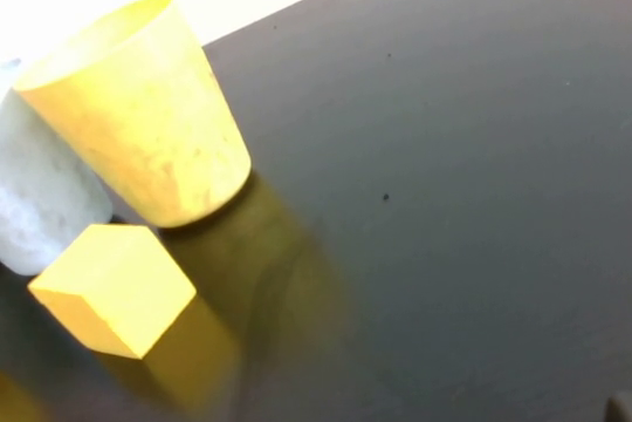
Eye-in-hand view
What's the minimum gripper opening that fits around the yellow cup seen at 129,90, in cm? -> 5.7
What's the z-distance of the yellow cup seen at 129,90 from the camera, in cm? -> 24.1
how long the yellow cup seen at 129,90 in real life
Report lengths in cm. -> 9.5
